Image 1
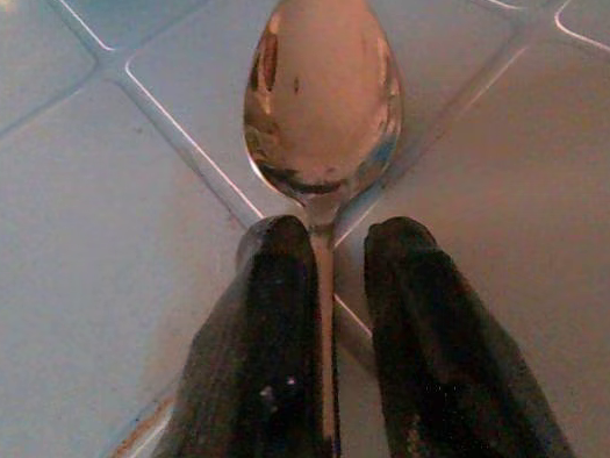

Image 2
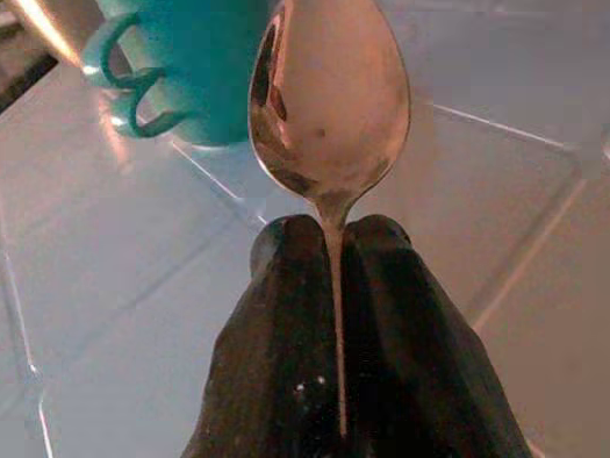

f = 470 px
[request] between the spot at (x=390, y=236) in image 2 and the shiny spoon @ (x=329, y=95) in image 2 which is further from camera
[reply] the shiny spoon @ (x=329, y=95) in image 2
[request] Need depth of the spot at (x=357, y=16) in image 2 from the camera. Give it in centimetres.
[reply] 11.4 cm
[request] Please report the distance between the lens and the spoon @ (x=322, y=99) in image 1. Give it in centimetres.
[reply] 11.5 cm
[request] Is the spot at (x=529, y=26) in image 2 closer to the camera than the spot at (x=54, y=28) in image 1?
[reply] no
